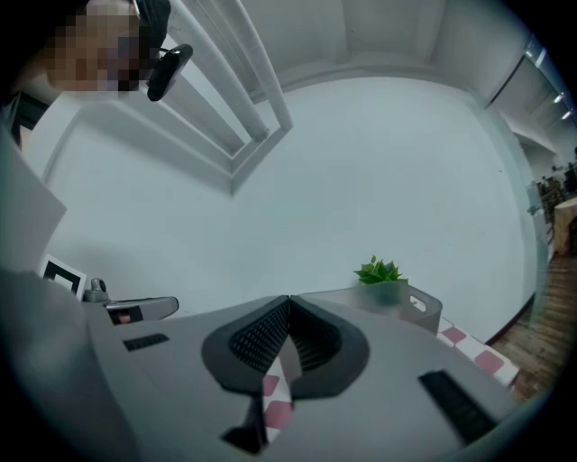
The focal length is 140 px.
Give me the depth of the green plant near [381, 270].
About 50.3 centimetres.

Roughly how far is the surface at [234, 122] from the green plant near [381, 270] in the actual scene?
Approximately 123.0 centimetres.

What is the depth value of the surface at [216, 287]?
Close to 61.6 centimetres.

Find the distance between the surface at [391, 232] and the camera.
The surface at [391, 232] sits about 58.3 centimetres away.

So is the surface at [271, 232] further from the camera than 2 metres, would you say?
No

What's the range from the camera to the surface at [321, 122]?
Somewhere near 75.2 centimetres.

